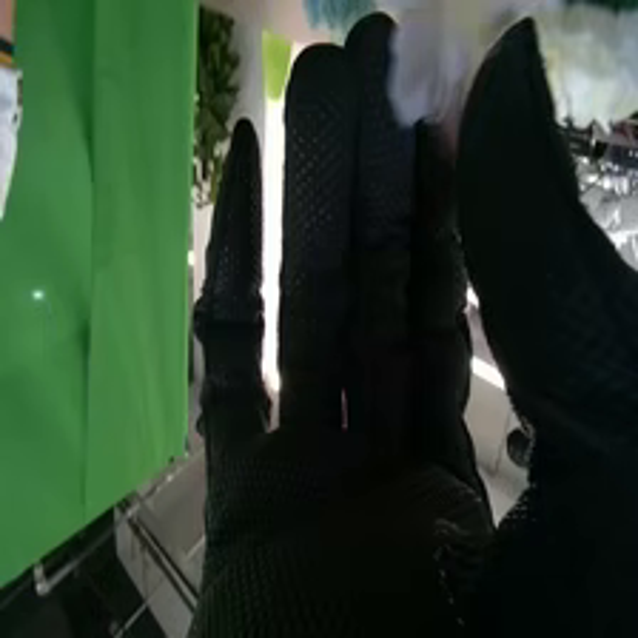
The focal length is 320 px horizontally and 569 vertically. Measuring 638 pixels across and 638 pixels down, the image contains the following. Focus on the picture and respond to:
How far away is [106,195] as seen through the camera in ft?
3.315

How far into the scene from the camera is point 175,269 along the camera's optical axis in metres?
1.234

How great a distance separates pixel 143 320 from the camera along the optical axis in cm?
117.8

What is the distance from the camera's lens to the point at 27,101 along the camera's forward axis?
845mm

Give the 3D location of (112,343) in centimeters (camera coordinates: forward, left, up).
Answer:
(111.4, 73.1, -5.2)

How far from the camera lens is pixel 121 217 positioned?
105.4cm

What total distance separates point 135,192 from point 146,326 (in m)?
0.283

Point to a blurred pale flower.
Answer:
(425, 61)

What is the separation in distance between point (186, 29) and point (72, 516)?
1057mm

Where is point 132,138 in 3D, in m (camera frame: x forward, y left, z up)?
(1.038, 0.616, 0.326)

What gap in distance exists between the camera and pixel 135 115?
1032 mm

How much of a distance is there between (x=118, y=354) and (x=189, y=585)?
4.790 feet

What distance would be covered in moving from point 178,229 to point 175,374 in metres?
0.343

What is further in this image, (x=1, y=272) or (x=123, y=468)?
(x=123, y=468)

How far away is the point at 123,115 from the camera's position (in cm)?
100.6

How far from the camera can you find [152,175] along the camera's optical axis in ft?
3.624
